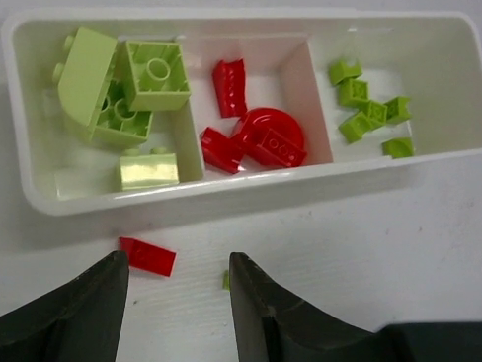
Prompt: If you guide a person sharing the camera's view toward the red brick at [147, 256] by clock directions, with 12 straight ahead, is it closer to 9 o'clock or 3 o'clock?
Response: 9 o'clock

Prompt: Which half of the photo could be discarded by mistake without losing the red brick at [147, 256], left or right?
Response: right

